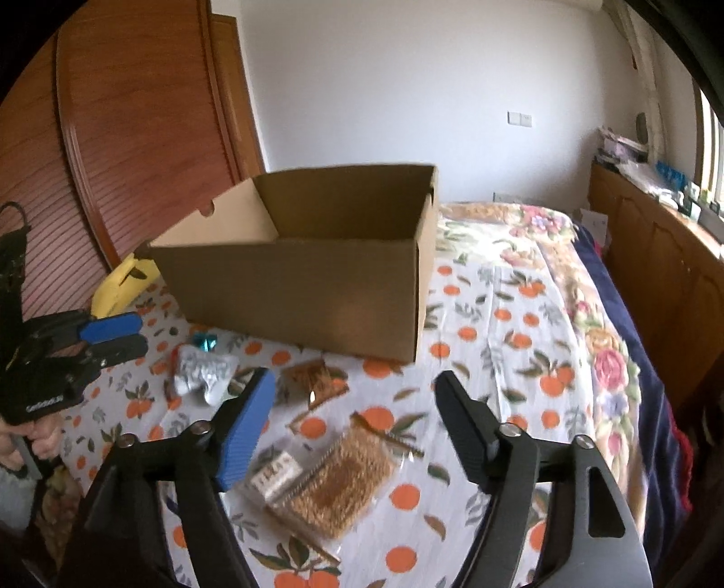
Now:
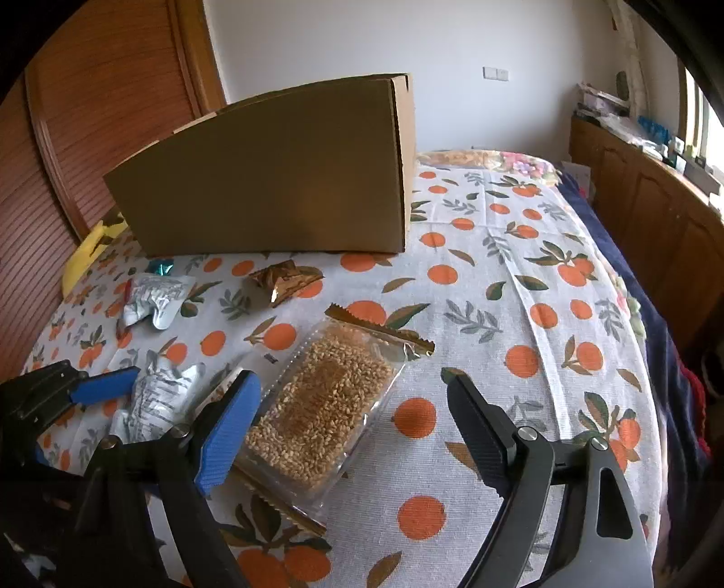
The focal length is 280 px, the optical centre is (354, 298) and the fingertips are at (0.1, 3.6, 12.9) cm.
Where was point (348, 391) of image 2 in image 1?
[362, 480]
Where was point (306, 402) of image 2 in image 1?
[334, 485]
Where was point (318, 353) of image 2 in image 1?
[344, 452]
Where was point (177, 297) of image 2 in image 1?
[224, 376]
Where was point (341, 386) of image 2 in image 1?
[358, 476]
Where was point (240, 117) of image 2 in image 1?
[286, 251]
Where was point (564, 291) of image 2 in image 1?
[540, 402]
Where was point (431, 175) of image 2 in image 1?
[448, 270]
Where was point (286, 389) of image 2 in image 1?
[320, 474]
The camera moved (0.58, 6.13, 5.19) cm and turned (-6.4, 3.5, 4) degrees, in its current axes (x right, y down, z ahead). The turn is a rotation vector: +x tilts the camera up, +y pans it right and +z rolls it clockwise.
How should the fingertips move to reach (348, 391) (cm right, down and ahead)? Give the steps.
In image 1: (362, 480)
Lens distortion: too large to triangulate
Depth by eye ≈ 11.3 cm
Right of the camera ≈ -0.3 cm
Down from the camera ≈ 3.9 cm
From the fingertips = (right, down, depth) - fingertips = (-0.3, 3.9, 11.3) - (0.1, 3.6, 12.9) = (-0.4, 0.3, -1.6) cm
Would closing now pinch that exact spot? yes
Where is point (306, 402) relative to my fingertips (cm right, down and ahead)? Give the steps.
In image 1: (334, 485)
Lens distortion: too large to triangulate
Depth by eye ≈ 11.1 cm
Right of the camera ≈ -2.1 cm
Down from the camera ≈ 4.4 cm
From the fingertips = (right, down, depth) - fingertips = (-2.1, 4.4, 11.1) - (0.1, 3.6, 12.9) = (-2.2, 0.8, -1.8) cm
Would closing now pinch that exact spot? maybe
